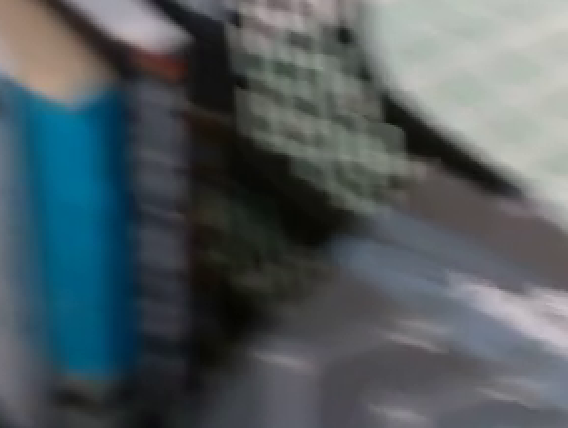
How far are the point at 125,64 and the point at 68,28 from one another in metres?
0.019

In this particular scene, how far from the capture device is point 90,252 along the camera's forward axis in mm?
339

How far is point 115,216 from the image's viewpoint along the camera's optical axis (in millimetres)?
332

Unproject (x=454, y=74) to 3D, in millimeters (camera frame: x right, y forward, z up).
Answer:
(108, 765, 89)

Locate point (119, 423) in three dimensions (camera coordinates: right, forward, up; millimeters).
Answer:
(-54, 399, -69)

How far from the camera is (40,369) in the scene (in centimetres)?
38.1

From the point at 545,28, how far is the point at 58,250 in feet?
1.820

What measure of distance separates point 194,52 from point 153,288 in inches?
3.51

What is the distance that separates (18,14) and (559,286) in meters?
0.231

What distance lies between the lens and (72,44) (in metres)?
0.293

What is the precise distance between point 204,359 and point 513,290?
0.379 feet

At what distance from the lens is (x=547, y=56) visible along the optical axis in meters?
0.791

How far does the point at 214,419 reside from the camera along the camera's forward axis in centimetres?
40.4

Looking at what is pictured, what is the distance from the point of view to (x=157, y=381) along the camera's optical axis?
1.294 ft

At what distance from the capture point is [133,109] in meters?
0.304

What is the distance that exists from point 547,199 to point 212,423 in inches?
13.02

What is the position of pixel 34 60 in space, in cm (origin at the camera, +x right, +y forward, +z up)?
(-6.0, 28.8, 3.7)

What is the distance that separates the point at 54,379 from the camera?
1.256 ft
